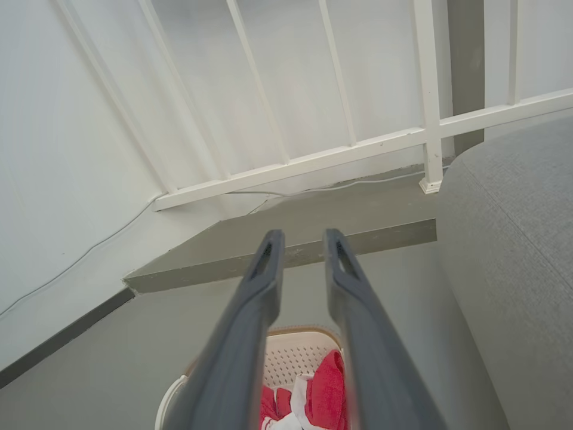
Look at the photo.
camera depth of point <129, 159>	885 millimeters
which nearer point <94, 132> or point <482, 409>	Point <482, 409>
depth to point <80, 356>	833 millimeters
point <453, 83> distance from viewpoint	893 millimeters
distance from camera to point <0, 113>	692 millimeters
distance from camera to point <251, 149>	1083 millimeters
